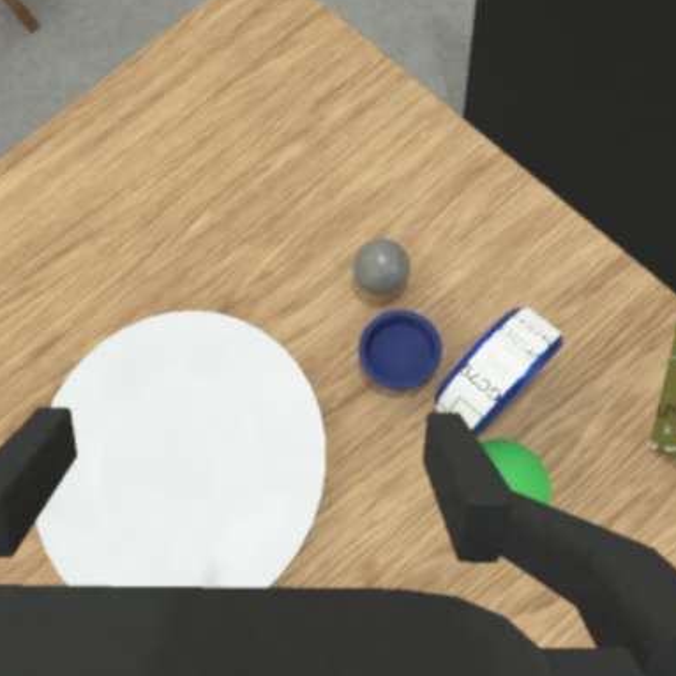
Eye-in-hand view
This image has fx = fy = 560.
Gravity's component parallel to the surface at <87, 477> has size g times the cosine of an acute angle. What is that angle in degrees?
70
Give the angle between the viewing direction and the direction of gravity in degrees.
19
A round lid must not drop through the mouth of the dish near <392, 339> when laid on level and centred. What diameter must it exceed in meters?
0.049
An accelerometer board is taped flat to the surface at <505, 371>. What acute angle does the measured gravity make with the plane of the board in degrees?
79
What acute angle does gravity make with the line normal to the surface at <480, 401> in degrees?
41
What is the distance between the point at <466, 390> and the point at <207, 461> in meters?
0.197
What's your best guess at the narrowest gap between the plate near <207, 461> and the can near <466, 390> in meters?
0.079
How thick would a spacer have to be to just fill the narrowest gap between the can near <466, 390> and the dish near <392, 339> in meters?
0.014
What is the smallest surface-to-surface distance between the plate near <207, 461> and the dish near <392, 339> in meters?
0.040
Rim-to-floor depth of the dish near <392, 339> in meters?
0.014
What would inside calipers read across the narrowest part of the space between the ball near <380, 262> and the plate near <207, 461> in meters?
0.072
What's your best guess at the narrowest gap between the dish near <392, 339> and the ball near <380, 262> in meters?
0.012
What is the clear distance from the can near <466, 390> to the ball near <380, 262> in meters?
0.073
